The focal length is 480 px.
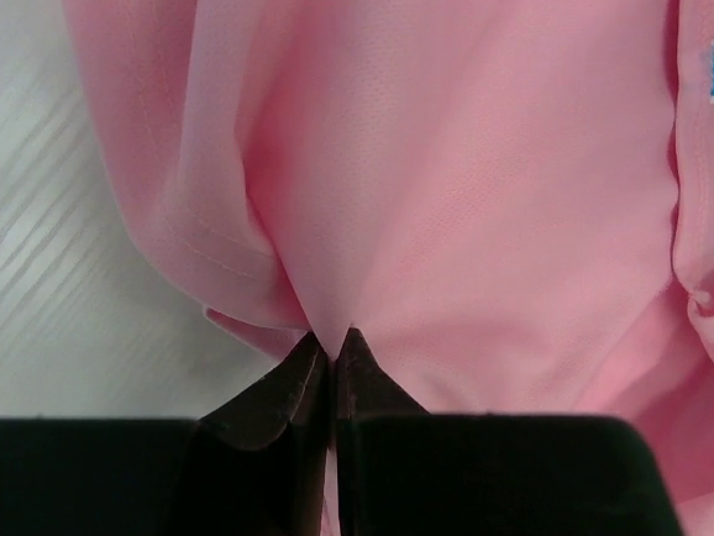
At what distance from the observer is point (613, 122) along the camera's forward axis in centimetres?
17.2

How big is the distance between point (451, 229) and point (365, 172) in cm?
4.1

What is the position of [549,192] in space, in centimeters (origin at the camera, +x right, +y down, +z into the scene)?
(6.8, -2.7, 17.0)

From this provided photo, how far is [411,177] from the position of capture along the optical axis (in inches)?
5.56

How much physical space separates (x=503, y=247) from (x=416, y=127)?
0.056 meters

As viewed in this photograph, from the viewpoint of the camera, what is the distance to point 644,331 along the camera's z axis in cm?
21.1

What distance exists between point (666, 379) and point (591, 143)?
127 millimetres

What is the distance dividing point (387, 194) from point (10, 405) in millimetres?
117

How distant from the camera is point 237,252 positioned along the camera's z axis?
0.126 metres

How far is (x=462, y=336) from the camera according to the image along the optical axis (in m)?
0.168

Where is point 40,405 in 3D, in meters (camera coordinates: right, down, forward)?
(-0.087, 0.038, 0.129)

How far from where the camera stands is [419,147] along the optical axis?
139 millimetres

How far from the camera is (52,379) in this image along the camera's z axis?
0.128m

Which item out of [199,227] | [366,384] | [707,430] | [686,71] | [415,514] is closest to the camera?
[415,514]

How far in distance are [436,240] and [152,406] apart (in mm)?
100

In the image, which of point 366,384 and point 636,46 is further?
point 636,46

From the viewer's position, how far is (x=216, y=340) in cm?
14.2

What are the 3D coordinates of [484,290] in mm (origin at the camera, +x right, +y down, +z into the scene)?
(45, 8, 168)

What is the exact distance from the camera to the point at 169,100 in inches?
4.54

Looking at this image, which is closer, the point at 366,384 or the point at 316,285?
the point at 366,384

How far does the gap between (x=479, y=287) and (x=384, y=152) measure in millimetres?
63

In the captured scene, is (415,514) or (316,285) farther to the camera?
(316,285)

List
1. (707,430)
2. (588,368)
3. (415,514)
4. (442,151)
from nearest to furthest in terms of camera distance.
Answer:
(415,514)
(442,151)
(588,368)
(707,430)
